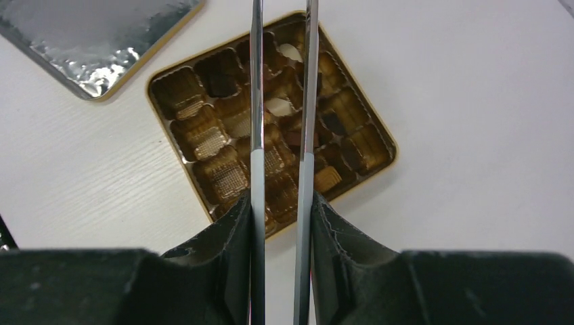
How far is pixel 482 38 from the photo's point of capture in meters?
0.374

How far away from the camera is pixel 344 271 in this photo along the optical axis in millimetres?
52

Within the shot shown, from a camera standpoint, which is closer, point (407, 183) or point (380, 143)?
point (380, 143)

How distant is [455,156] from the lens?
33.7 cm

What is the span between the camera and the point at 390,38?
0.360m

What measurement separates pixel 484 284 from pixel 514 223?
1.262ft

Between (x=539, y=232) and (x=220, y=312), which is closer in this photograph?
(x=220, y=312)

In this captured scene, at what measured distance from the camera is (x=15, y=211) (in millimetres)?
281

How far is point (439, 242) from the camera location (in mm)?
316

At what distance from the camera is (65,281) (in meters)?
0.032

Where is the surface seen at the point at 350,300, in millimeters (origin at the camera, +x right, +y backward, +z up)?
(12, -54, -25)

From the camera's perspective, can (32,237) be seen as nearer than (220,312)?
No

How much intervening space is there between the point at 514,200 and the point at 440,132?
0.374 ft

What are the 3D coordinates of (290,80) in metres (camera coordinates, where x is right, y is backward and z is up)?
(0.005, -0.290, 0.083)

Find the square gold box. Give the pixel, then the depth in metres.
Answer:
(204, 139), 0.280 metres

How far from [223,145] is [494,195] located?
30.9 cm

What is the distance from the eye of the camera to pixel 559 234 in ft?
1.089

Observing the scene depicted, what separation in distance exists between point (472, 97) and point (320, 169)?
223mm
